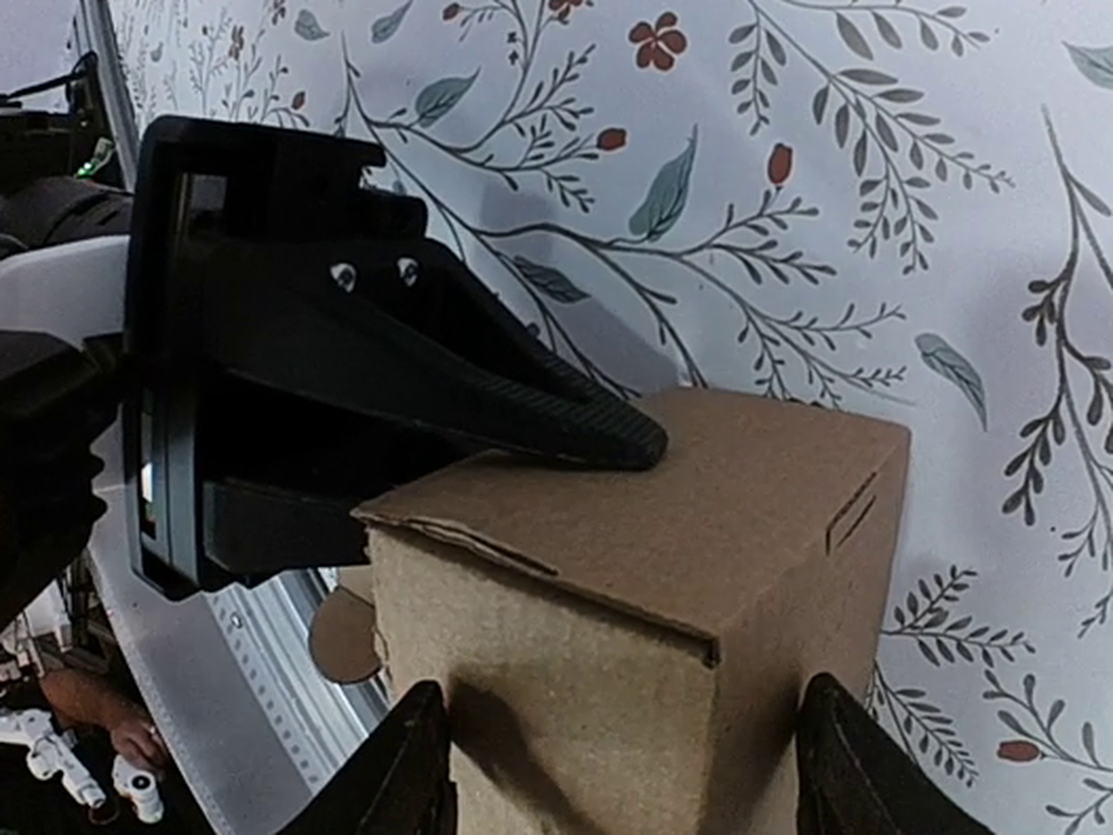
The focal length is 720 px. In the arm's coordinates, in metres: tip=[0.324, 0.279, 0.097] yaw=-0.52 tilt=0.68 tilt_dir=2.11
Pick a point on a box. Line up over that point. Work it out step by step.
Box: at (622, 631)
Spot straight below the gripper: (622, 714)
Offset right in the image ≈ 0.010 m
Offset up in the image ≈ 0.024 m
Image right, in the arm's axes = (cos(yaw), sin(yaw)) = (cos(-0.52), sin(-0.52)) = (0.868, -0.497)
Image up, in the arm's axes = (-sin(yaw), cos(yaw)) = (0.497, 0.868)
Move = offset right · image right + offset up · image up = 0.010 · (0.868, -0.497) + 0.024 · (0.497, 0.868) = (0.021, 0.016) m
Goal = tip + move = (0.324, 0.279) + (0.021, 0.016) = (0.345, 0.295) m
Length of the move = √(0.021² + 0.016²) = 0.026 m
Lined up before moving (within 0.02 m)? 0.026 ≥ 0.02, so no
